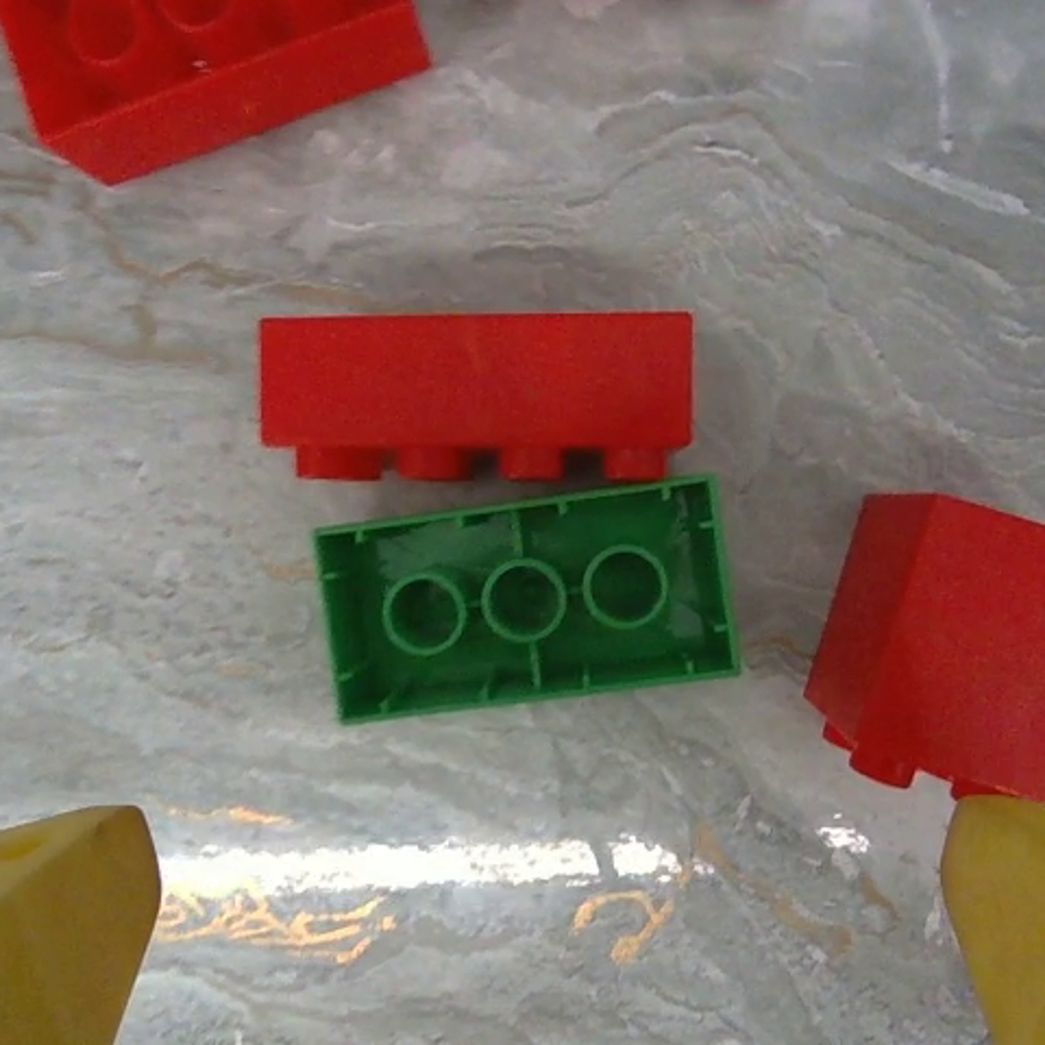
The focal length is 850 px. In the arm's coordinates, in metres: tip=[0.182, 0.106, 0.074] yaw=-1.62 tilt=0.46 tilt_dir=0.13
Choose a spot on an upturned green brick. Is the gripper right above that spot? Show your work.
Upturned green brick: at (525, 599)
Where the gripper would land: (580, 723)
Offset right in the picture ≈ -0.007 m
Offset up in the picture ≈ 0.024 m
Picture right, in the arm's axes = (cos(yaw), sin(yaw)) = (cos(-1.62), sin(-1.62)) = (-0.049, -0.999)
Picture up, in the arm's axes = (-sin(yaw), cos(yaw)) = (0.999, -0.049)
Move = offset right × picture right + offset up × picture up = -0.007 × (-0.049, -0.999) + 0.024 × (0.999, -0.049) = (0.024, 0.006) m
Goal = tip + move = (0.182, 0.106) + (0.024, 0.006) = (0.206, 0.112) m
Length of the move = √(0.024² + 0.006²) = 0.025 m
Lined up (within 0.02 m)? 0.025 ≥ 0.02, so no
